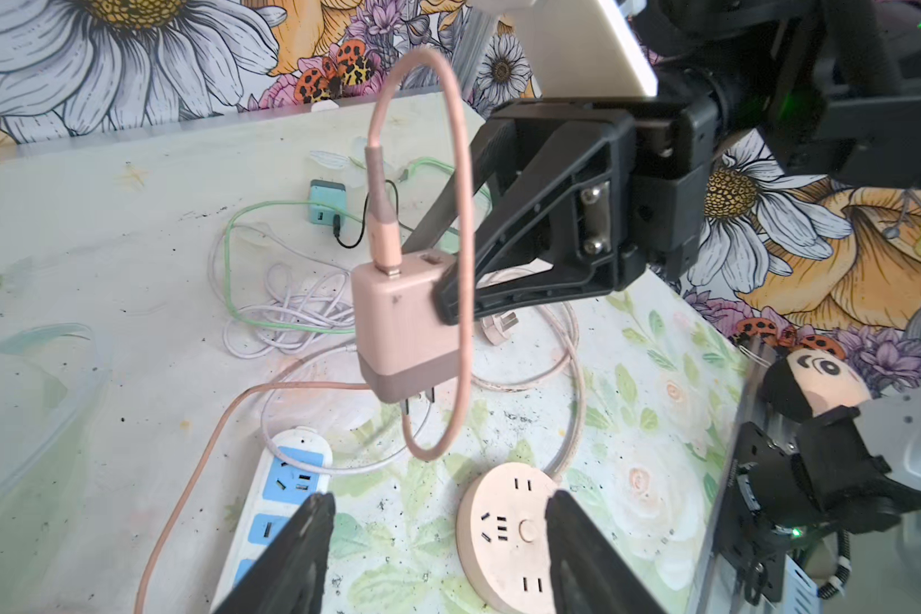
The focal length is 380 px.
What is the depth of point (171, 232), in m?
0.375
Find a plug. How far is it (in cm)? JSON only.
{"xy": [406, 344], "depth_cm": 13.4}
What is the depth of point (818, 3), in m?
0.155
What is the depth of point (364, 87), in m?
0.669
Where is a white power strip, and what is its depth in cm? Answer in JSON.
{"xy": [283, 487], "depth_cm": 26.4}
